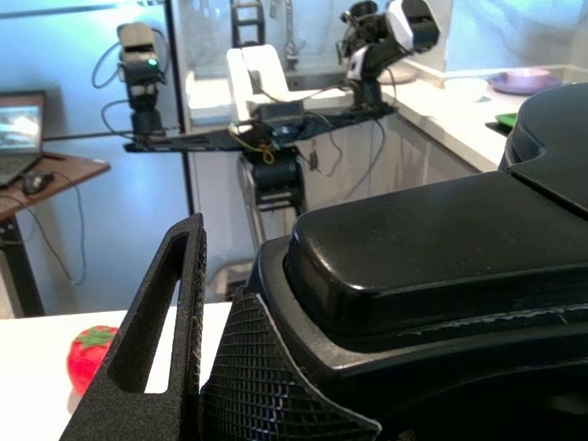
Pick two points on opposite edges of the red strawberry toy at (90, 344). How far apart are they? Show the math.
True span: about 6.2 cm
Opposite edges: (71, 381), (101, 325)
Apparent span = sqrt((101 - 71)^2 + (381 - 325)^2) = 64 px
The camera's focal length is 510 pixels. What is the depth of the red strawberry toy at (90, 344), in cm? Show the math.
Distance = focal length * true span / apparent span = 510 * 6.2 / 64 = 49.4 cm
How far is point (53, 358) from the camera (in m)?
0.586
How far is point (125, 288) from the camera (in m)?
1.991
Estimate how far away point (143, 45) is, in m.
1.100
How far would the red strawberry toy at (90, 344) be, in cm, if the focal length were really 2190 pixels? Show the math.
Distance = focal length * true span / apparent span = 2190 * 6.2 / 64 = 212.2 cm
